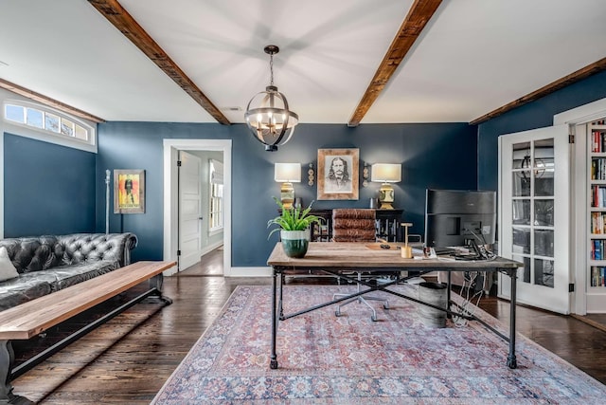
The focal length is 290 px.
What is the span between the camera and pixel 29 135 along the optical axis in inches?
138

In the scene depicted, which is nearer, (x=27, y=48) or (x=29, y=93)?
(x=27, y=48)

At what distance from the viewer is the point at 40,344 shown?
2.38 m

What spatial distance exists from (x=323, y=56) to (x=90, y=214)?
431 cm

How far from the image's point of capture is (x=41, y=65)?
272 cm

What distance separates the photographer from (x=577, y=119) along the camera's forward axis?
293cm

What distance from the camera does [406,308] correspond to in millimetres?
3137

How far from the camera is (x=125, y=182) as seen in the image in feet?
15.2

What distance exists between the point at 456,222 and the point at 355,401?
1.37m

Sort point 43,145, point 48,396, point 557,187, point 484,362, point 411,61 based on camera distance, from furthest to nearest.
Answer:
point 43,145 → point 557,187 → point 411,61 → point 484,362 → point 48,396

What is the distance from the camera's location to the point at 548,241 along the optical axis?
3.24 m

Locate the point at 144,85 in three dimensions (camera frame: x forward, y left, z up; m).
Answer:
(3.18, 1.75, 1.28)

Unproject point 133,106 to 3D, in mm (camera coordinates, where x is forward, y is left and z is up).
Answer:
(3912, 2293, 1297)

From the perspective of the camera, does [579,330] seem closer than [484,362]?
No

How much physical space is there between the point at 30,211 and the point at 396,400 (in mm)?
4444

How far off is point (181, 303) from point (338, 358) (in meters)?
2.04

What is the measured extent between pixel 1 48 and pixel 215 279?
3.39m

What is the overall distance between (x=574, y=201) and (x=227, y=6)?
378 cm

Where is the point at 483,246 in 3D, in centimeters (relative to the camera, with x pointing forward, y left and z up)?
(230, -144, -35)

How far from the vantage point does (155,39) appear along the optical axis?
7.40 feet

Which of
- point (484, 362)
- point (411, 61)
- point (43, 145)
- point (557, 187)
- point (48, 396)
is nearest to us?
point (48, 396)

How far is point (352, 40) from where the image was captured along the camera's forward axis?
2.24 metres

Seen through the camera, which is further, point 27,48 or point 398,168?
point 398,168
